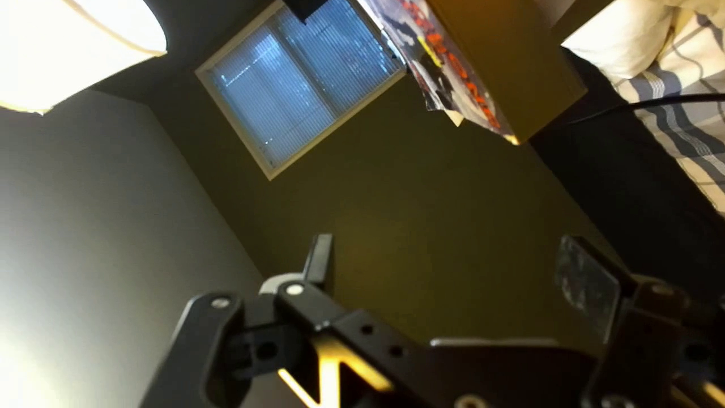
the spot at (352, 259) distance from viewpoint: 3.1 m
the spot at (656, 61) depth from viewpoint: 0.8 m
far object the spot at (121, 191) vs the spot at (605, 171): the spot at (121, 191)
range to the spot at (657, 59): 0.8 m
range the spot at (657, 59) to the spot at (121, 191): 2.6 m
